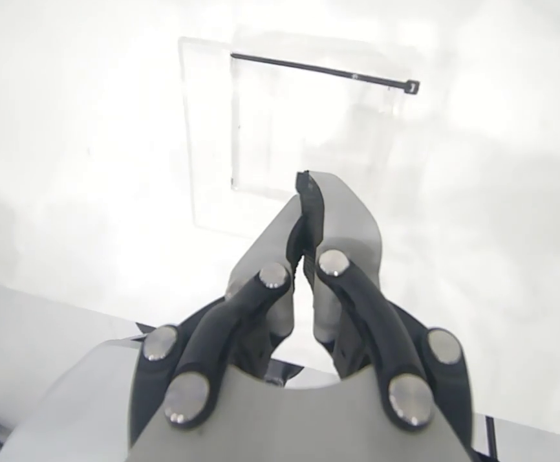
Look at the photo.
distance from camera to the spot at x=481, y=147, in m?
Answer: 0.128 m.
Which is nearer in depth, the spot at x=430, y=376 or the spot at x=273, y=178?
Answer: The spot at x=430, y=376.
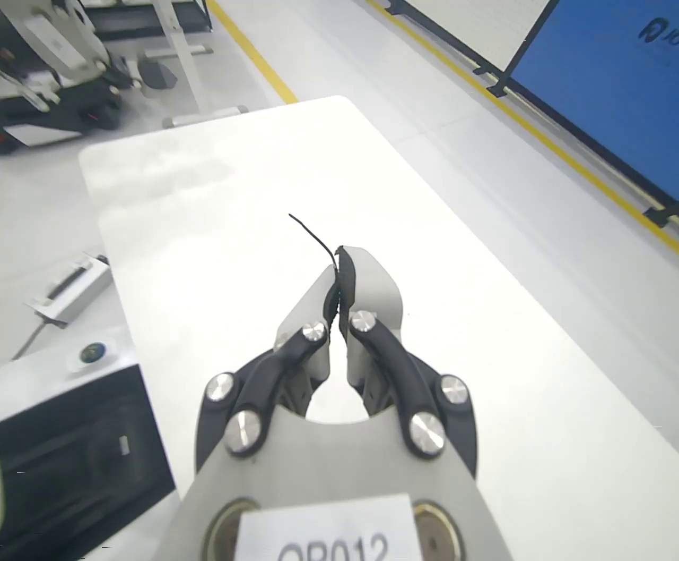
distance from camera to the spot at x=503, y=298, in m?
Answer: 0.416 m.
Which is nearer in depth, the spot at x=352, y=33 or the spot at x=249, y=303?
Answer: The spot at x=249, y=303.
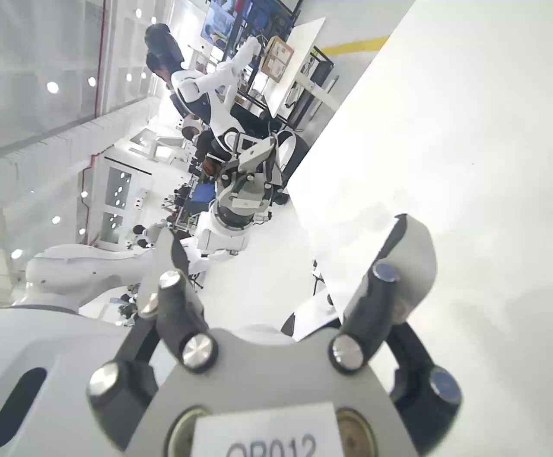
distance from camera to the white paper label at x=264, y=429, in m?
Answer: 0.042 m.
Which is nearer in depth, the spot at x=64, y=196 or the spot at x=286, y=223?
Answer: The spot at x=286, y=223.
